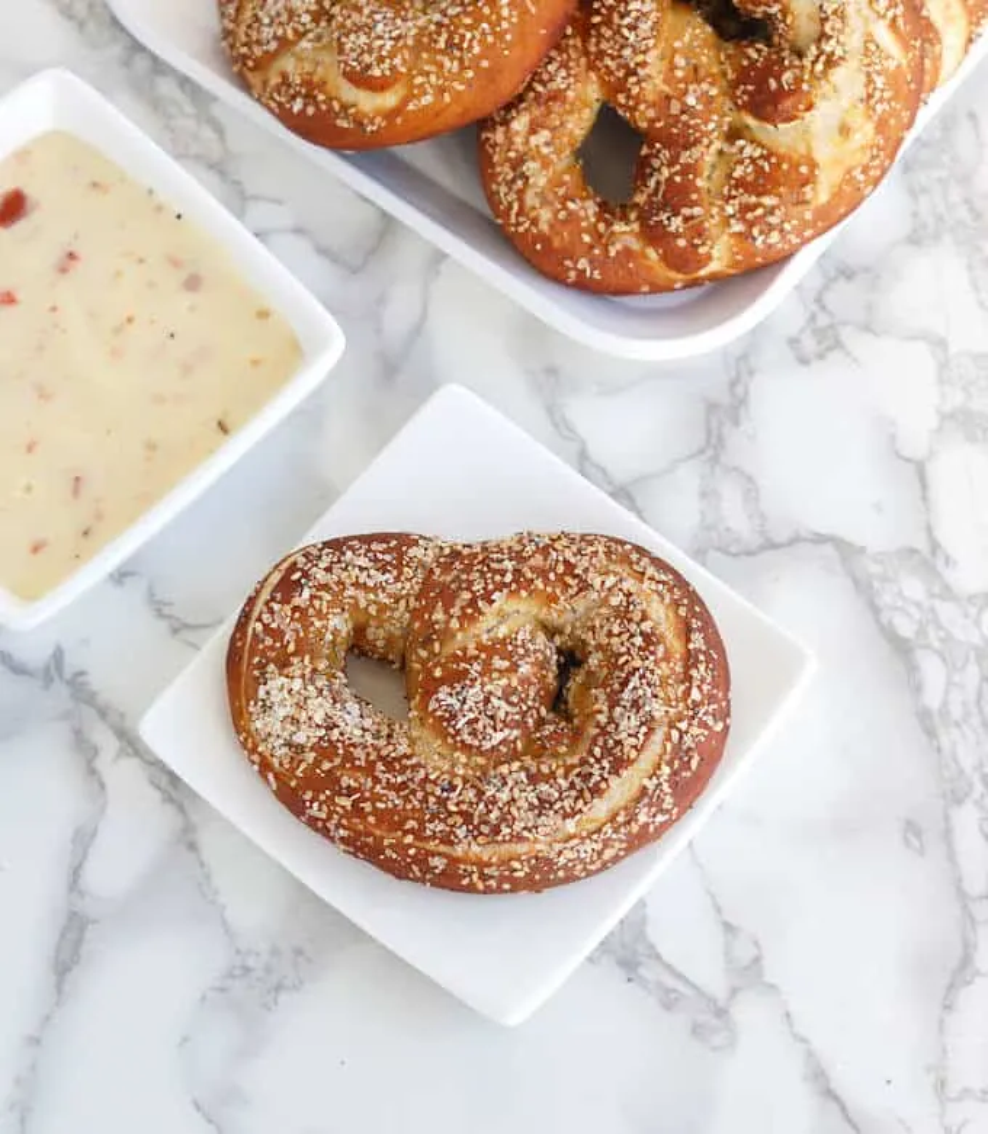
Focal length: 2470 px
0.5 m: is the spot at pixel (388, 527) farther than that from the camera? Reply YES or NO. YES.
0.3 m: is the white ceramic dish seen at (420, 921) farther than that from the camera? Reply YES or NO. YES.
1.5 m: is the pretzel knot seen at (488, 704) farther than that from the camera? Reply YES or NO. NO.
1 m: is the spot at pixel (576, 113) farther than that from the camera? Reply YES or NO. NO.
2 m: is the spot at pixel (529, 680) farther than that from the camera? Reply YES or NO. NO.
